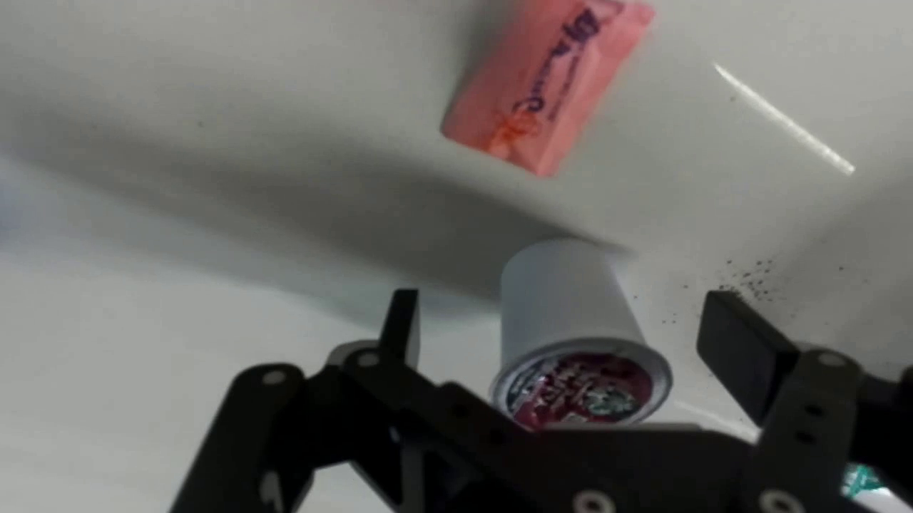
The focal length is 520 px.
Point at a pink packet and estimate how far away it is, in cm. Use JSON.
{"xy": [549, 88], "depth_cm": 12.0}
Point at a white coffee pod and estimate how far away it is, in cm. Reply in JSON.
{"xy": [567, 303], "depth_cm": 14.1}
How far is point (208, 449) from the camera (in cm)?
8.9
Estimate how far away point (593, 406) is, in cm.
14.8
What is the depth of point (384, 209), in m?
0.152
